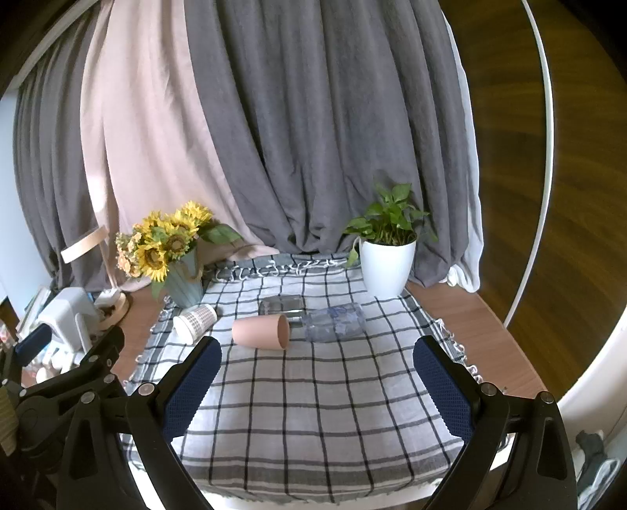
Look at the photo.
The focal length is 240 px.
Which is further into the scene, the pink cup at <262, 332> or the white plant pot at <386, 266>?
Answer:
Farther: the white plant pot
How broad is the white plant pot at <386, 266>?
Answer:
About 11.9 cm.
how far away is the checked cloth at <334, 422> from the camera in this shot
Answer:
The checked cloth at <334, 422> sits about 32.9 cm away.
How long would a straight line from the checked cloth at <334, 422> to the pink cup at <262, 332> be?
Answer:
They're about 21.5 cm apart.
